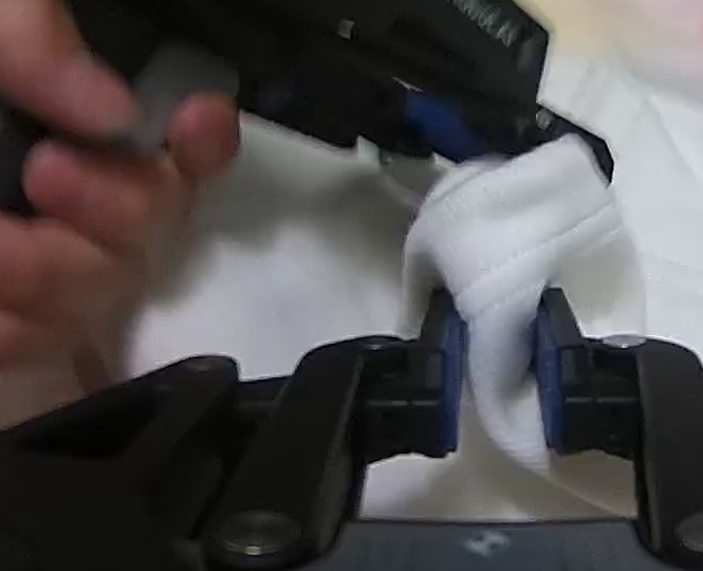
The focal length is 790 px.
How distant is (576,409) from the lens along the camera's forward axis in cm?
9.7

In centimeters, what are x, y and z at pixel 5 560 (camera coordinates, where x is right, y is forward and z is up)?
(-3.0, 5.9, -2.4)

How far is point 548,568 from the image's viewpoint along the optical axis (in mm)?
59

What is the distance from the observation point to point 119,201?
0.531ft

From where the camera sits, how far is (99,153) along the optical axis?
0.158 meters

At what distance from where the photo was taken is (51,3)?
0.447ft

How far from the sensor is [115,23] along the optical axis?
0.156m

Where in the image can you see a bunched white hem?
(519, 246)

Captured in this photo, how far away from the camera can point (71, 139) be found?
0.151 m

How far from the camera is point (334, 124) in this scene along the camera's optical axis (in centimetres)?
21.1
